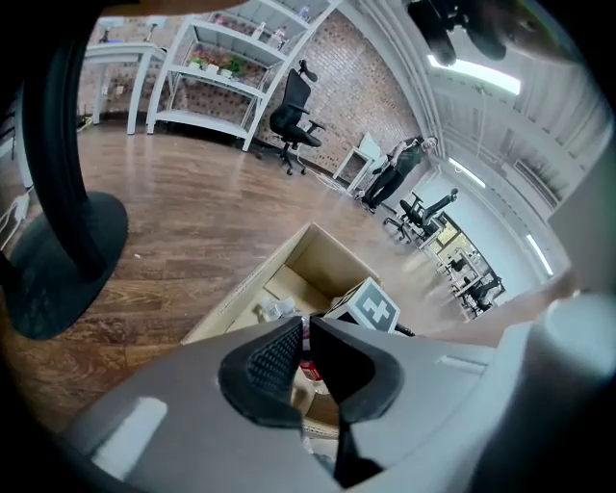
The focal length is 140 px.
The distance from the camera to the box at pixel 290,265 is 0.532 m.
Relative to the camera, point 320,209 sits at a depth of 1.164 m.
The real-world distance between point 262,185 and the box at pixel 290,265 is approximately 0.679 m.
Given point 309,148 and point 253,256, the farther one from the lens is point 309,148.
